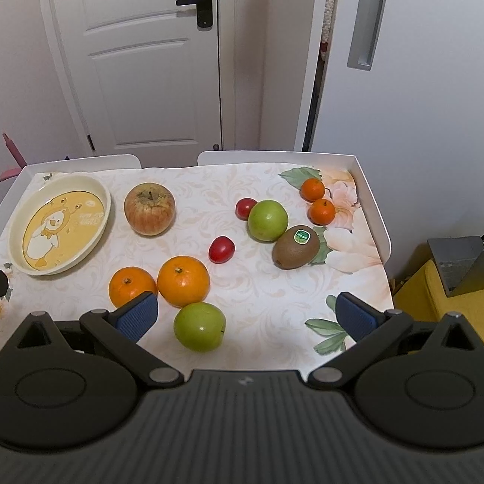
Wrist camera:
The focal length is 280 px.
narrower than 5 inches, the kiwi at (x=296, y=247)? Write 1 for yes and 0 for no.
1
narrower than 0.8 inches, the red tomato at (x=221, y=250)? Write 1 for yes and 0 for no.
0
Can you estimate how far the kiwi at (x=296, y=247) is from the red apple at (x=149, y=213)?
18.9 centimetres
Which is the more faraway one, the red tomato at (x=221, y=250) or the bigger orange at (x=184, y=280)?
the red tomato
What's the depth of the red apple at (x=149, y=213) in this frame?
33.9 centimetres
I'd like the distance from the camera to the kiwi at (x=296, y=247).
33.7 centimetres
